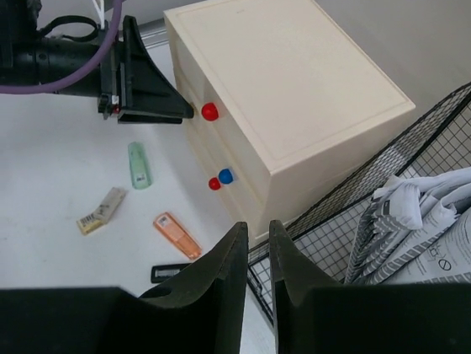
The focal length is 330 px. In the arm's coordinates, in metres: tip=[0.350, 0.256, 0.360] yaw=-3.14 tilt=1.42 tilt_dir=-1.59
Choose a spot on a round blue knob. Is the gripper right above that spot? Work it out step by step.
Round blue knob: at (224, 174)
Spot straight below the gripper: (231, 331)
Error right in the image ~ -0.021 m
Error up in the image ~ 0.157 m
Image right, in the arm's axes = (cos(yaw), sin(yaw)) = (cos(-3.14), sin(-3.14)) = (-1.000, -0.002)
Image up, in the arm's axes = (-sin(yaw), cos(yaw)) = (0.002, -1.000)
Move = error right * image right + error up * image up = -0.021 * (-1.000, -0.002) + 0.157 * (0.002, -1.000) = (0.021, -0.157) m
Target = tip + move = (0.350, 0.256) + (0.021, -0.157) = (0.371, 0.099) m
Distance to move = sqrt(0.021**2 + (-0.157)**2) = 0.158 m
Lined up (within 0.02 m)? 0.158 >= 0.02, so no
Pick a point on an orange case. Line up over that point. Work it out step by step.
Orange case: at (165, 222)
Spot straight below the gripper: (231, 331)
Error right in the image ~ -0.103 m
Error up in the image ~ 0.141 m
Image right, in the arm's axes = (cos(yaw), sin(yaw)) = (cos(-3.14), sin(-3.14)) = (-1.000, -0.002)
Image up, in the arm's axes = (-sin(yaw), cos(yaw)) = (0.002, -1.000)
Move = error right * image right + error up * image up = -0.103 * (-1.000, -0.002) + 0.141 * (0.002, -1.000) = (0.103, -0.141) m
Target = tip + move = (0.350, 0.256) + (0.103, -0.141) = (0.453, 0.115) m
Distance to move = sqrt(0.103**2 + (-0.141)**2) = 0.175 m
Already lined up (within 0.02 m)? 0.175 >= 0.02, so no
